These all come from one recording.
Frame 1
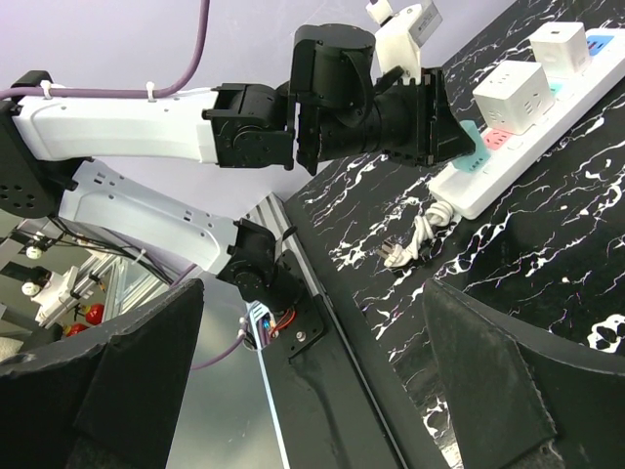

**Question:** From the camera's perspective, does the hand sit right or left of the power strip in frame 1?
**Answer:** left

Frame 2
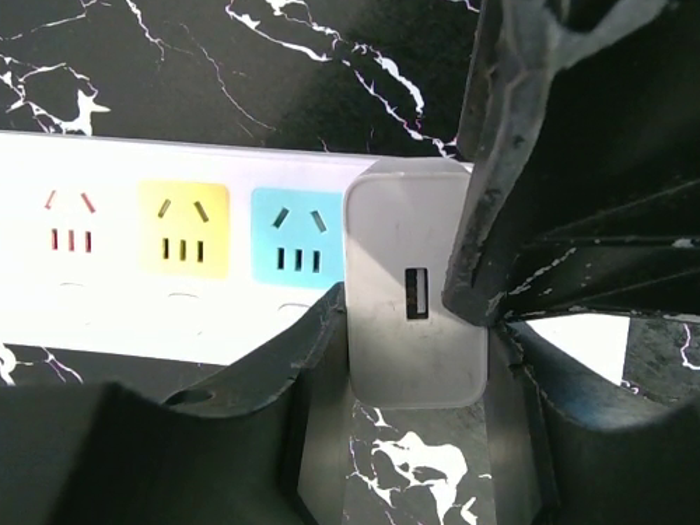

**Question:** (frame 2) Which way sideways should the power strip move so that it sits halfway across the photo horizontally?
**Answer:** right

